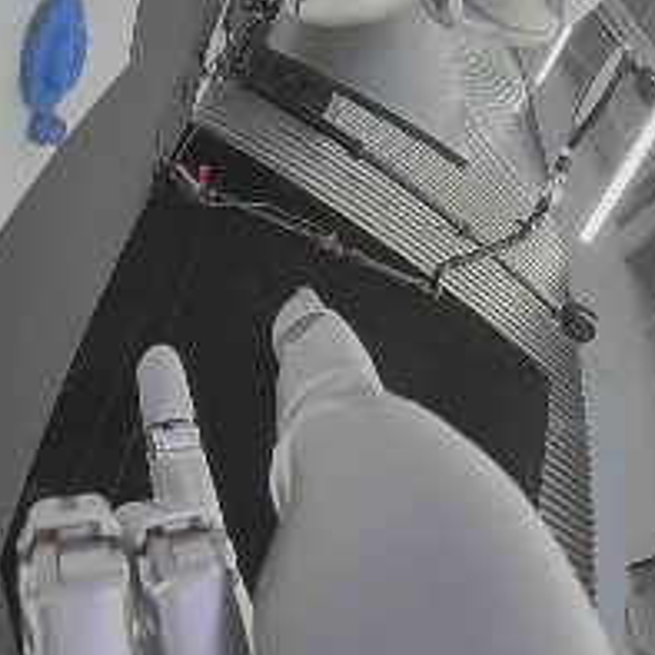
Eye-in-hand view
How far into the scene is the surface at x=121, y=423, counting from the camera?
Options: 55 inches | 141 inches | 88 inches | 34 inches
34 inches
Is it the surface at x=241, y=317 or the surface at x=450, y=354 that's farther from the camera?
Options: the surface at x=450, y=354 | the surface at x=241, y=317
the surface at x=450, y=354
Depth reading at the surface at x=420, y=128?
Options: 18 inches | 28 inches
28 inches
